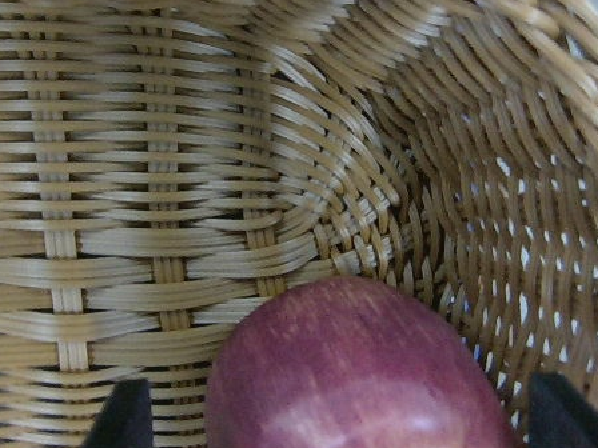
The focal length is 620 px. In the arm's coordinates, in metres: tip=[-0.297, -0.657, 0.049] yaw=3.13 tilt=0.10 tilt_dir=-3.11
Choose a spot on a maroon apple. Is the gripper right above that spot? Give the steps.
Maroon apple: at (361, 394)
Where the gripper would land: (335, 389)
Gap right in the picture: about 0.003 m
Gap up in the picture: about 0.009 m
Picture right, in the arm's axes = (cos(yaw), sin(yaw)) = (cos(3.13), sin(3.13)) = (-1.000, 0.012)
Picture up, in the arm's axes = (-sin(yaw), cos(yaw)) = (-0.012, -1.000)
Move = gap right * picture right + gap up * picture up = 0.003 * (-1.000, 0.012) + 0.009 * (-0.012, -1.000) = (-0.003, -0.009) m
Goal = tip + move = (-0.297, -0.657) + (-0.003, -0.009) = (-0.300, -0.666) m
Distance to move = sqrt((-0.003)^2 + (-0.009)^2) = 0.009 m
Lined up (within 0.02 m)? 0.009 < 0.02, so yes
